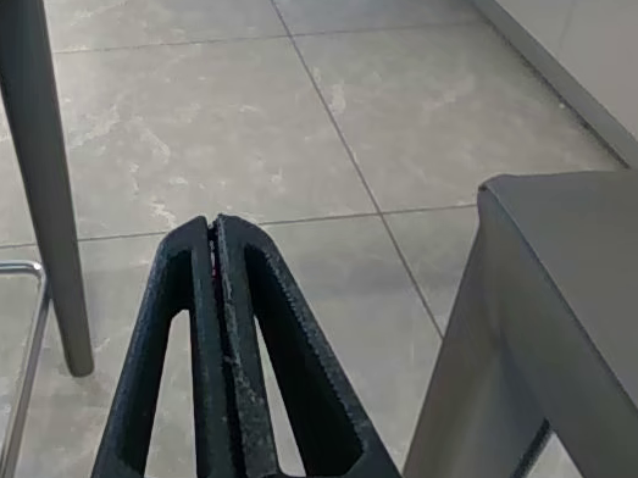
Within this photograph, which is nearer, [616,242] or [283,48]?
[616,242]

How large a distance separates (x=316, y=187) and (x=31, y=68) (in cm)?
64.7

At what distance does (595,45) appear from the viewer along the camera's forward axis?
50.79 inches

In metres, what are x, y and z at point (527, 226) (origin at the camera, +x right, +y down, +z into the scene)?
(0.068, -0.004, 0.284)

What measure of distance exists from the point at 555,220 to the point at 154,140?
1.077 m

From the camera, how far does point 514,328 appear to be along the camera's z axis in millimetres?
288

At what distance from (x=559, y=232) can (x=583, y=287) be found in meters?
0.027

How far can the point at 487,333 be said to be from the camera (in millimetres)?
314

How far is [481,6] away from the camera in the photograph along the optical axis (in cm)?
163.1

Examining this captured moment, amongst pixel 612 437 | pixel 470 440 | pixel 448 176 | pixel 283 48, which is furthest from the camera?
pixel 283 48

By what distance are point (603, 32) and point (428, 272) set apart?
0.469m

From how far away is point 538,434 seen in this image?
342 mm

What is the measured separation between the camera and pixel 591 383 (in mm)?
245

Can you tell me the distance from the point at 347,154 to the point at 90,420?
2.078 feet

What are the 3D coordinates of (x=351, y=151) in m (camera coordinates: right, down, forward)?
(0.045, -0.139, 1.306)

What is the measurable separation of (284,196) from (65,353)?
45.3 centimetres

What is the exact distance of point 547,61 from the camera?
1427mm

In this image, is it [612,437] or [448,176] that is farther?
[448,176]

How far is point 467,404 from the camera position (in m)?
0.342

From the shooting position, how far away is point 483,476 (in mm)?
367

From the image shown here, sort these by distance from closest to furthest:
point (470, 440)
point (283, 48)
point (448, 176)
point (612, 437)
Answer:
point (612, 437)
point (470, 440)
point (448, 176)
point (283, 48)

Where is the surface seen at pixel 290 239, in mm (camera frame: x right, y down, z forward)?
(-45, 2, 1138)

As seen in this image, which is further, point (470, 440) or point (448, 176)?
point (448, 176)
